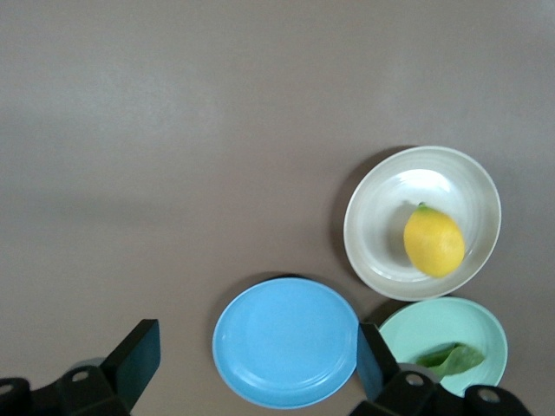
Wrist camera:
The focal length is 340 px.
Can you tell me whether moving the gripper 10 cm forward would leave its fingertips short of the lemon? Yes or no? Yes.
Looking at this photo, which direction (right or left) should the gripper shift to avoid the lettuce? Left.
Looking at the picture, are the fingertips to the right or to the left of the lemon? Left.
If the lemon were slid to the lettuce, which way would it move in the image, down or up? Down.
